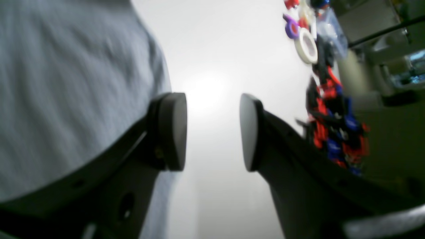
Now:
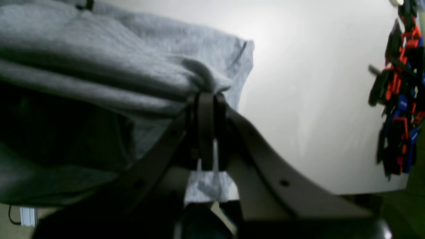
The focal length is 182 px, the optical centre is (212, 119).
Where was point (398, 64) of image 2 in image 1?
[318, 114]
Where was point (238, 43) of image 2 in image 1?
hidden
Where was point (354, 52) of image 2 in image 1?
[280, 108]
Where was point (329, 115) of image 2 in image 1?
hidden
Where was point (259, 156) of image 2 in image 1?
on the gripper
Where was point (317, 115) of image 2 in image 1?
hidden
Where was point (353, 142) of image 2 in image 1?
hidden
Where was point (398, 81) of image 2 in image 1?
[322, 129]
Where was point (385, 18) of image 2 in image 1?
[300, 76]
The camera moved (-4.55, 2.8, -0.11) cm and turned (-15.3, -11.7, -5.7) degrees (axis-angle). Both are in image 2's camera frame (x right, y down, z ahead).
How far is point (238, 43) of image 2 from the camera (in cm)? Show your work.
In image 1: hidden, so can't triangulate
Estimated depth ~ 25.5 cm
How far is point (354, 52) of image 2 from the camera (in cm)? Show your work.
In image 1: (280, 108)
Lens distortion: small
Corrected for the turn = (280, 108) rotated by (15.3, 11.7, 5.7) degrees = (335, 63)
Parallax in x = 335 - 354 = -19 px
Pixels from centre = 335 - 212 = 123 px
Depth = (focal length * move right - pixels from centre * move ahead) / parallax = (182 * (-4.55) - 123 * (-0.11)) / (-19) = (-828.1 - (-13.53)) / (-19) = -814.57 / (-19) = 42.9 cm
